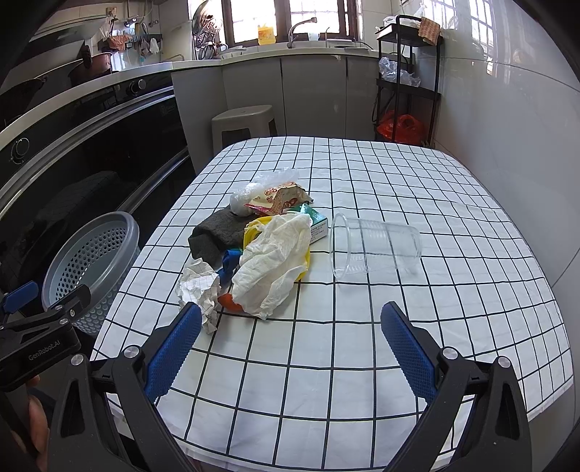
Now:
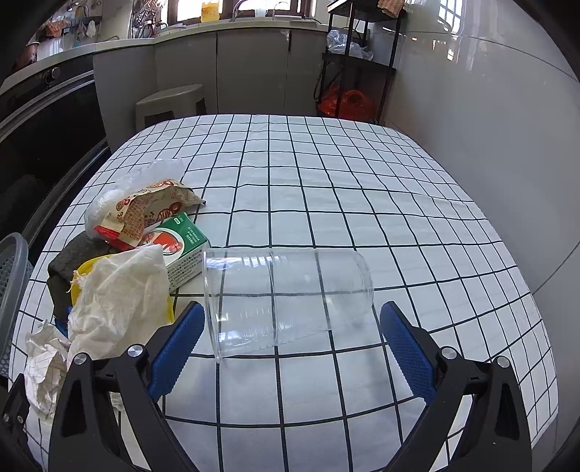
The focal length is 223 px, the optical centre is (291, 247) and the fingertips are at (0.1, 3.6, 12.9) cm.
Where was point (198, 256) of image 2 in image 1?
[321, 227]
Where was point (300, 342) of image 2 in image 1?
[381, 277]
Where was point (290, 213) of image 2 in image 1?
[370, 210]
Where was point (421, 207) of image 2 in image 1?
[457, 211]
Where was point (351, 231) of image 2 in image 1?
[409, 223]
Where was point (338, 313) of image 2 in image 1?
[402, 265]
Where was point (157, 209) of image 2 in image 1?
[284, 200]
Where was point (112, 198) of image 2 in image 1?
[255, 188]
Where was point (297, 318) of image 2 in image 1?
[379, 265]
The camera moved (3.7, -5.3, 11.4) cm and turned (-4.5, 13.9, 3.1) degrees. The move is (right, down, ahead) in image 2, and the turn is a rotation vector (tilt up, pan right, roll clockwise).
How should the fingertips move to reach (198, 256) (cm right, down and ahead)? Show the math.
Match in image 1: (321, 227)
Lens distortion: small
With the camera's turn undone = (321, 227) rotated by (4.5, -13.9, -3.1) degrees = (265, 209)
Shift in x = 265 - 198 = 67 px
Pixels from centre = 265 - 291 = -26 px
Depth = (focal length * move right - pixels from centre * move ahead) / shift = (223 * 3.7 - (-26) * 11.4) / 67 = (825.1 - (-296.4)) / 67 = 1121.5 / 67 = 16.7 cm
Right of the camera: about -7.4 cm
Down from the camera: about 0.7 cm
Offset = (right, down, depth) - fingertips = (-7.4, 0.7, 16.7) - (0.1, 3.6, 12.9) = (-7.5, -2.9, 3.8) cm
Between the fingers? no
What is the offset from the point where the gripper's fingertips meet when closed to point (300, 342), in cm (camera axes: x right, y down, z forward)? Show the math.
Match in image 1: (381, 277)
Lens distortion: small
With the camera's turn undone = (381, 277) rotated by (4.5, -13.9, -3.1) degrees = (323, 255)
Shift in y = 255 - 342 = -87 px
Pixels from centre = 255 - 247 = 8 px
Depth = (focal length * move down - pixels from centre * move ahead) / shift = (223 * (-5.3) - 8 * 11.4) / (-87) = (-1181.9 - 91.2) / (-87) = -1273.1 / (-87) = 14.6 cm
Right of the camera: about 0.7 cm
Down from the camera: about 6.6 cm
Offset = (right, down, depth) - fingertips = (0.7, 6.6, 14.6) - (0.1, 3.6, 12.9) = (0.6, 3.0, 1.7) cm
Between the fingers? no
